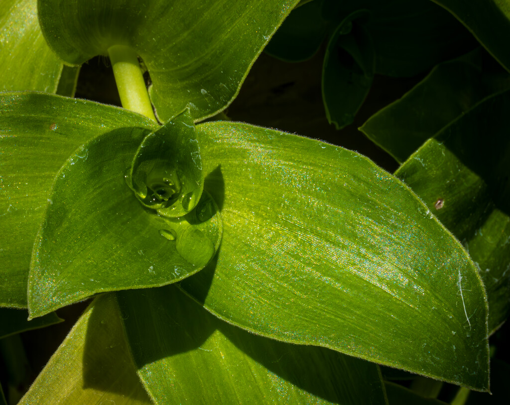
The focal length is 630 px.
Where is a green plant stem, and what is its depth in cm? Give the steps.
Pixel: (130, 81)
Edge pixels: (116, 45), (151, 119)
Size in pixels = √((151 - 116)² + (119 - 45)²) = 82 px
Physical size ≈ 1.7 cm
Distance = focal length · physical size / size in pixels = 630 · 1.7 / 82 = 13.1 cm
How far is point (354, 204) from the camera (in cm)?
11.0
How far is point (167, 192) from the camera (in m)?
0.115
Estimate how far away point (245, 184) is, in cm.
11.5
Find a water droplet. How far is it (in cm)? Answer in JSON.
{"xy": [195, 247], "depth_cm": 11.1}
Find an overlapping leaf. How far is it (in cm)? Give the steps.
Pixel: (338, 258)
Edge pixels: (205, 168), (486, 355)
Size in pixels = √((486 - 205)² + (355 - 168)²) = 338 px
Physical size ≈ 5.8 cm
Distance = focal length · physical size / size in pixels = 630 · 5.8 / 338 = 10.8 cm
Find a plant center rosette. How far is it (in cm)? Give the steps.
Pixel: (125, 217)
Edge pixels: (28, 300), (199, 154)
Size in pixels = √((199 - 28)² + (300 - 154)²) = 225 px
Physical size ≈ 3.8 cm
Distance = focal length · physical size / size in pixels = 630 · 3.8 / 225 = 10.6 cm
